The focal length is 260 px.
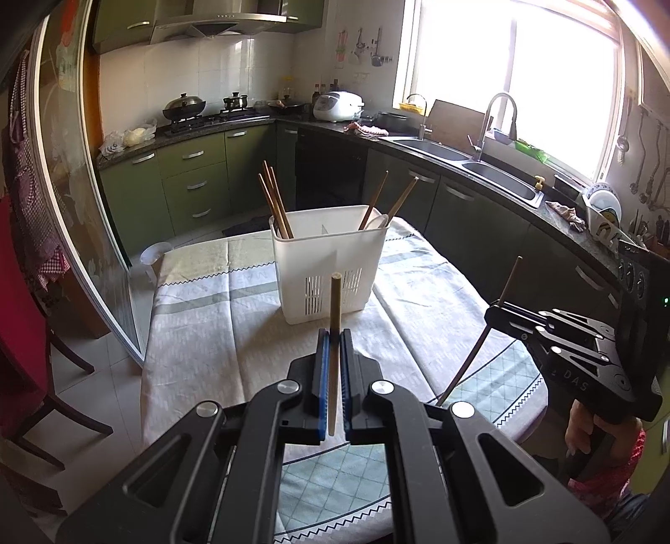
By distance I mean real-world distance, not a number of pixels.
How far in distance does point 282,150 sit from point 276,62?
3.424ft

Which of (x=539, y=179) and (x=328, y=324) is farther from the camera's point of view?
(x=539, y=179)

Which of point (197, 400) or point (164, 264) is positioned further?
point (164, 264)

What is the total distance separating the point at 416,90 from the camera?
138.7cm

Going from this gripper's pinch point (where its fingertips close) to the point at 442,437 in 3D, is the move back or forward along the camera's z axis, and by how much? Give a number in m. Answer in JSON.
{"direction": "back", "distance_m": 0.066}

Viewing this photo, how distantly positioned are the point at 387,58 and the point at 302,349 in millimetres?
1896

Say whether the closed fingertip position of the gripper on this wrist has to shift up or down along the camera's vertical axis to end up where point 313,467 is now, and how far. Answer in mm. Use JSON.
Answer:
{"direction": "down", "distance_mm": 184}

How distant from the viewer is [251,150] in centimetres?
162.8

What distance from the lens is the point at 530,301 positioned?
80.9cm

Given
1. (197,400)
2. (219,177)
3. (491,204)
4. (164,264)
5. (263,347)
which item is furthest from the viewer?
(219,177)

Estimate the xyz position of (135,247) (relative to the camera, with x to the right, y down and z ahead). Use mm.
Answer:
(-1388, -190, 1420)

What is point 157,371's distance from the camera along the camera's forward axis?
29.2 centimetres

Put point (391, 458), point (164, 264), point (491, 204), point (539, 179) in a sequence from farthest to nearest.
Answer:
point (539, 179), point (491, 204), point (164, 264), point (391, 458)

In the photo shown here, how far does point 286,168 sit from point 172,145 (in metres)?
0.84

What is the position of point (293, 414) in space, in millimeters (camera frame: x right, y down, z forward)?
(-13, 44, 72)

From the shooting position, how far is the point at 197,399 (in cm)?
27.6

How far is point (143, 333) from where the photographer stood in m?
1.08

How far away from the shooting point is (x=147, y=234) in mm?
1441

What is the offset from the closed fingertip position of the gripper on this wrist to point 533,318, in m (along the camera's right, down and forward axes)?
(0.160, 0.000, 0.028)

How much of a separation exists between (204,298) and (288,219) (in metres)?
0.21

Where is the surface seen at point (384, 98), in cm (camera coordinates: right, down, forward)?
(36.2, -124.0, 148.0)

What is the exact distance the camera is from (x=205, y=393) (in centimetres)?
28.4

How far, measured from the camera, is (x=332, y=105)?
1.37 m

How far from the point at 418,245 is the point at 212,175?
1.54 m

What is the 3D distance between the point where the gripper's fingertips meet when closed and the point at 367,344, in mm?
255

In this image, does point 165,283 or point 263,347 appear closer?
point 263,347

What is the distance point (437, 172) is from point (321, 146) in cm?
74.0
